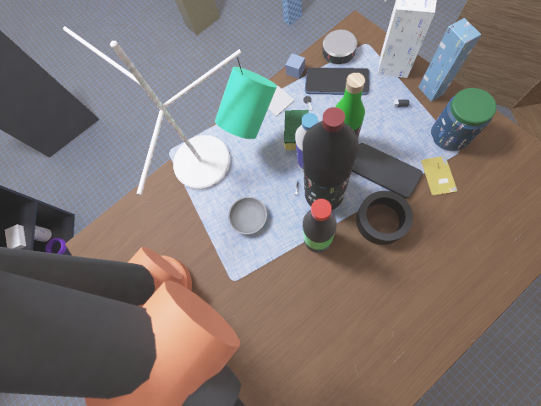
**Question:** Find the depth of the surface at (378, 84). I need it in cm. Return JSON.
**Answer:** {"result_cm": 80.0}

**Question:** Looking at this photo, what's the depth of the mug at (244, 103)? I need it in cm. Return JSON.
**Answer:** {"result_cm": 59.6}

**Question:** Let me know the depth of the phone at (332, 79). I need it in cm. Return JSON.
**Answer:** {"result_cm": 80.9}

